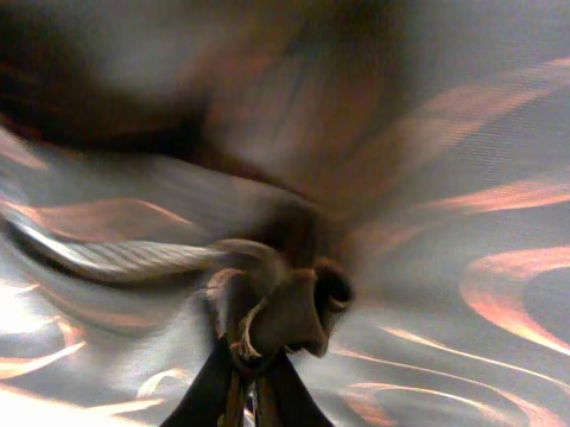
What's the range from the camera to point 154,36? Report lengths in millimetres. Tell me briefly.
In camera coordinates, point 154,36 has a depth of 83 mm.
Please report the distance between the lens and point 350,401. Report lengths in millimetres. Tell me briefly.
Point 350,401 lies at roughly 129 mm from the camera.
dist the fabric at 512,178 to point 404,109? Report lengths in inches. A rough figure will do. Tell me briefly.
The actual distance between the fabric at 512,178 and point 404,109 is close to 1 in.
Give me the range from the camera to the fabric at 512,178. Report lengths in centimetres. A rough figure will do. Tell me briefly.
The estimated depth of the fabric at 512,178 from the camera is 9 cm.
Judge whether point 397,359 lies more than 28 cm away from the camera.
no
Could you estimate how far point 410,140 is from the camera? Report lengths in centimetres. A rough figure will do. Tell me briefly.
Point 410,140 appears at a camera distance of 9 cm.
